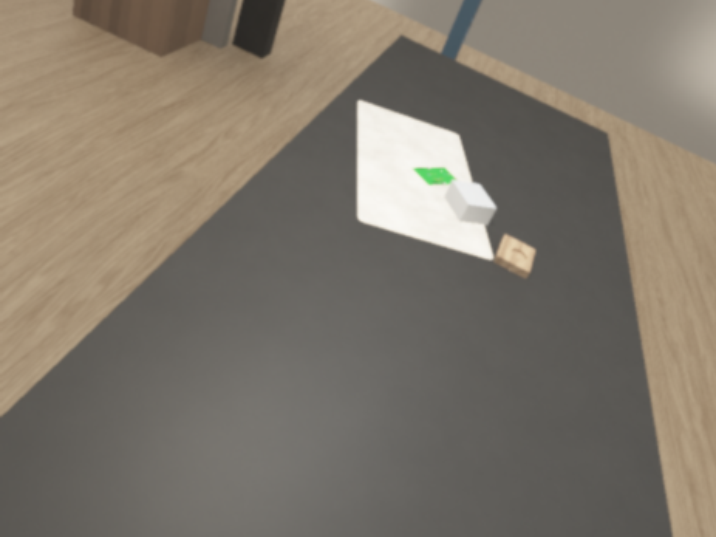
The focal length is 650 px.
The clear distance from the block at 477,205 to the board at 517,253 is 39 mm.
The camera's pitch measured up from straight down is 55°.
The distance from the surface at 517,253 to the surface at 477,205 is 103 mm.
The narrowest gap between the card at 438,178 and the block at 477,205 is 34 mm.
